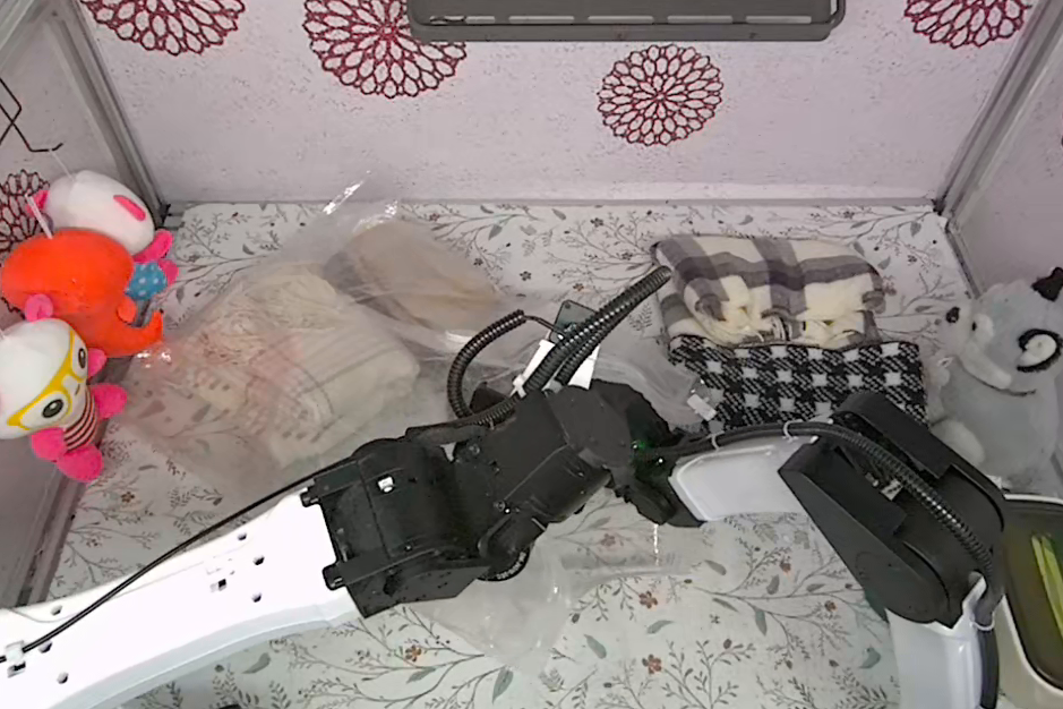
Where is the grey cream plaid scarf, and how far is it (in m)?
(795, 291), 1.059 m
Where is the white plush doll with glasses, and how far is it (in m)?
(28, 379), 0.811 m
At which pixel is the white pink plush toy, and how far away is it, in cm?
(97, 199), 95.8 cm
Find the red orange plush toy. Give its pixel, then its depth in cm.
(85, 276), 89.0 cm
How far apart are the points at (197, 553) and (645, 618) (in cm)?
56.1
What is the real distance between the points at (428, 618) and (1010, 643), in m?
0.555
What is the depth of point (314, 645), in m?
0.846
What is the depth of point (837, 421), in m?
0.591
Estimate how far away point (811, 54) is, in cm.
109.8
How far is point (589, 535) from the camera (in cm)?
92.4
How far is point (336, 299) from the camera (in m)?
1.031
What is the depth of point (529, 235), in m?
1.207
